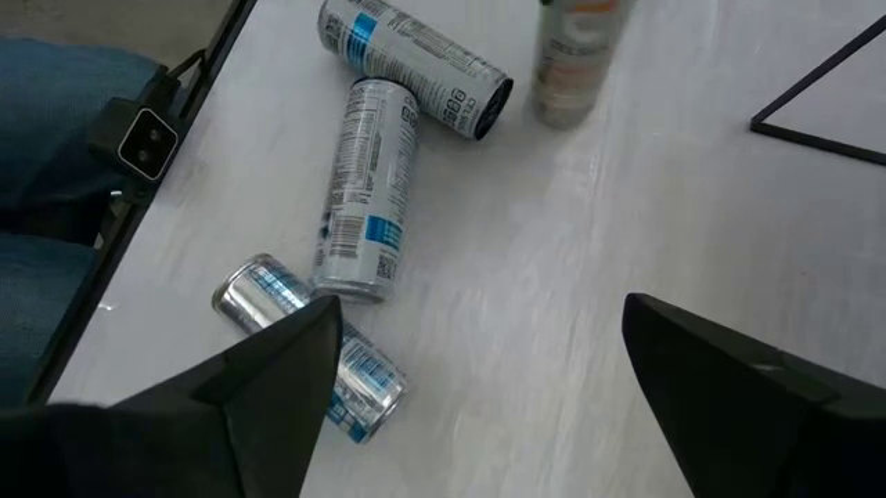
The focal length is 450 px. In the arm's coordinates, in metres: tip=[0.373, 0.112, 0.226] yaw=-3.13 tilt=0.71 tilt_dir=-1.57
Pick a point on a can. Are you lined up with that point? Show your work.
Can: at (395, 49)
Spot straight below the gripper: (448, 384)
Offset right in the picture ≈ -0.043 m
Offset up in the picture ≈ 0.242 m
Picture right, in the arm's axes = (cos(yaw), sin(yaw)) = (cos(-3.13), sin(-3.13)) = (-1.000, -0.012)
Picture up, in the arm's axes = (-sin(yaw), cos(yaw)) = (0.012, -1.000)
Move = offset right × picture right + offset up × picture up = -0.043 × (-1.000, -0.012) + 0.242 × (0.012, -1.000) = (0.046, -0.241) m
New position = tip + move = (0.373, 0.112) + (0.046, -0.241) = (0.419, -0.129) m
Length of the move = √(0.046² + (-0.241)²) = 0.245 m
Lined up (within 0.02 m)? 0.245 ≥ 0.02, so no
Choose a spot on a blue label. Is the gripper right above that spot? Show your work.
Blue label: at (382, 230)
Spot straight below the gripper: (448, 384)
Offset right in the picture ≈ -0.047 m
Offset up in the picture ≈ 0.096 m
Picture right, in the arm's axes = (cos(yaw), sin(yaw)) = (cos(-3.13), sin(-3.13)) = (-1.000, -0.012)
Picture up, in the arm's axes = (-sin(yaw), cos(yaw)) = (0.012, -1.000)
Move = offset right × picture right + offset up × picture up = -0.047 × (-1.000, -0.012) + 0.096 × (0.012, -1.000) = (0.048, -0.095) m
New position = tip + move = (0.373, 0.112) + (0.048, -0.095) = (0.421, 0.017) m
Length of the move = √(0.048² + (-0.095)²) = 0.106 m
Lined up (within 0.02 m)? 0.106 ≥ 0.02, so no
